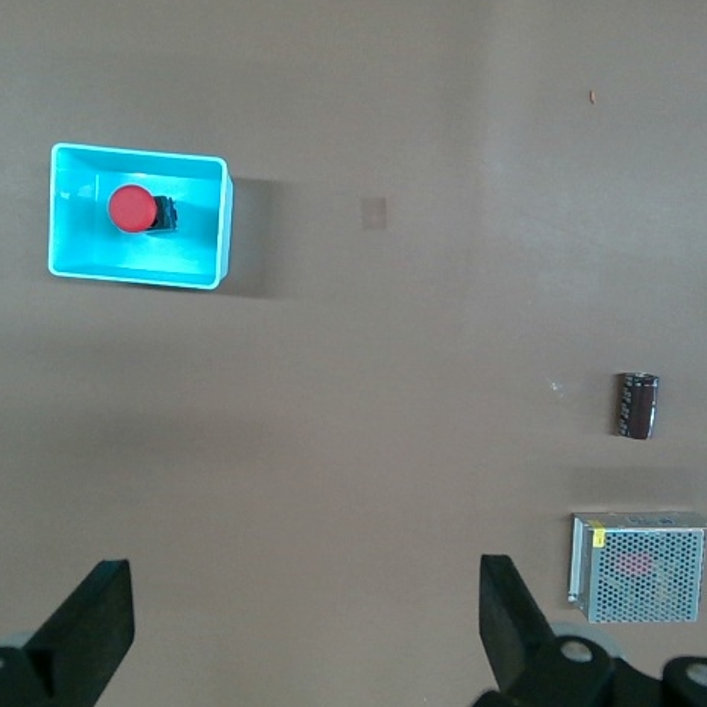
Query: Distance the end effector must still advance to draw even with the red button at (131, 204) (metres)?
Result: 0.325 m
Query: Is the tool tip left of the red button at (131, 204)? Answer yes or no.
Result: no
